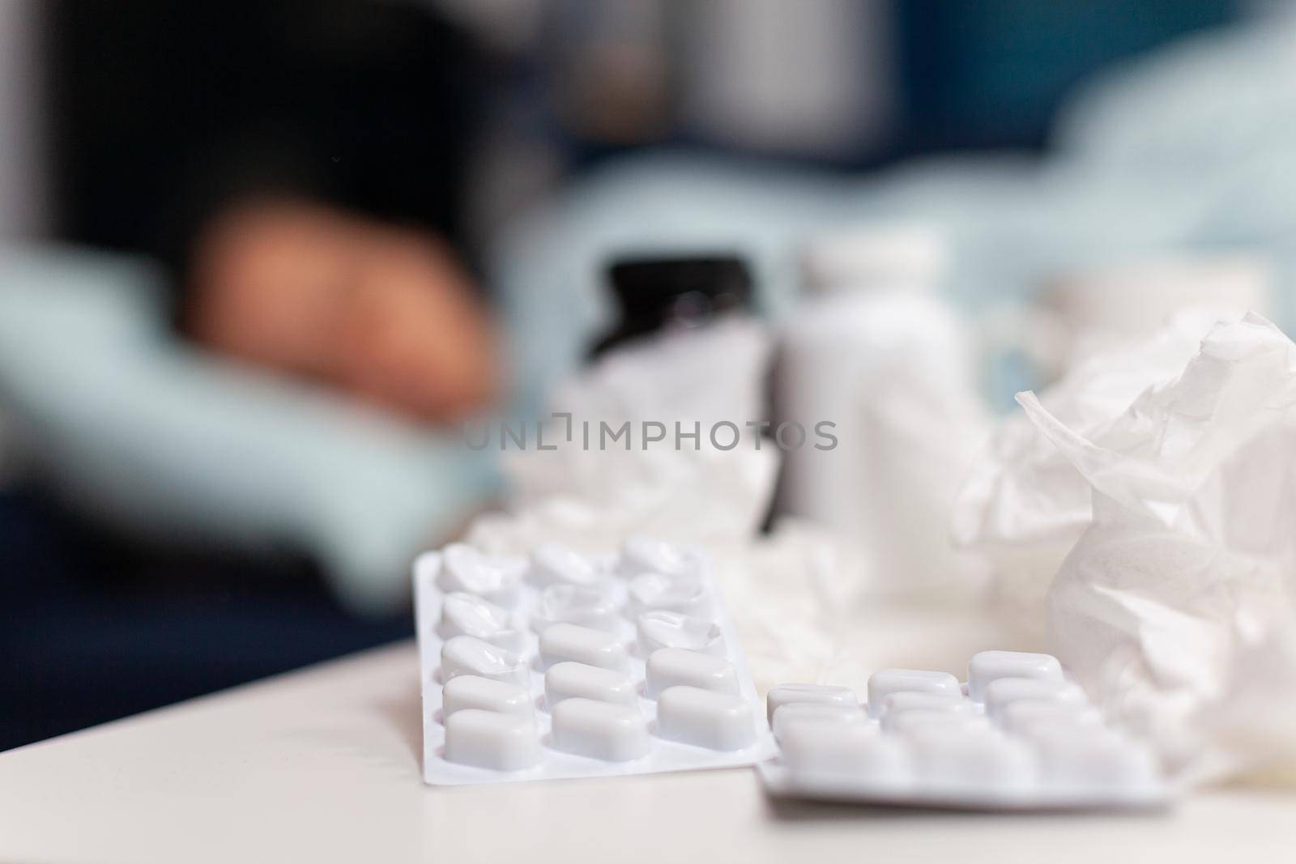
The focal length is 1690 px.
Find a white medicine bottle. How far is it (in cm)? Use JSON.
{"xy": [880, 401], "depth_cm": 44.1}
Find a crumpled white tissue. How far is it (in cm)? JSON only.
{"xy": [1042, 478], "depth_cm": 34.1}
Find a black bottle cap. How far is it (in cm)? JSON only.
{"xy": [674, 293], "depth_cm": 44.2}
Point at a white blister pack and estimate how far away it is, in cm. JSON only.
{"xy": [958, 741], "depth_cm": 25.1}
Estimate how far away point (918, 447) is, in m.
0.434
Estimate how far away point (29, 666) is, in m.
0.618
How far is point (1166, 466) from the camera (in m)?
0.296
